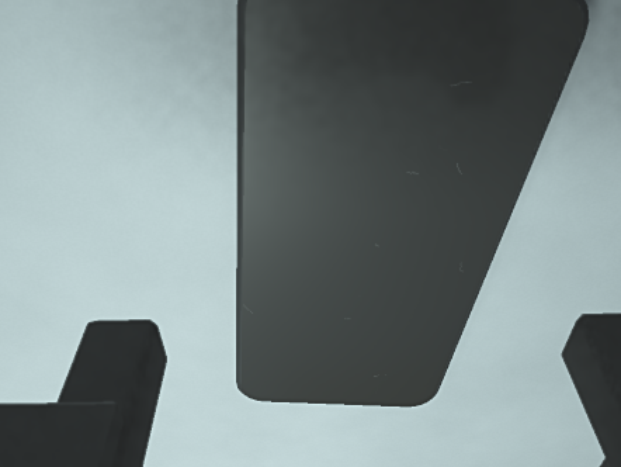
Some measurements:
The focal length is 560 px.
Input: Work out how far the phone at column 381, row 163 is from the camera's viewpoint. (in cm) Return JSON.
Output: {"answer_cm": 14.3}
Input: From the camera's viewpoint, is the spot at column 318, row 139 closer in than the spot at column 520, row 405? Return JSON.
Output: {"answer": true}
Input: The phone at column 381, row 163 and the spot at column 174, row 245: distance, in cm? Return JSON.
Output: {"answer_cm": 7.0}
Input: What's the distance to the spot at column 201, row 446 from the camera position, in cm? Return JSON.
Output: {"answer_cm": 25.1}
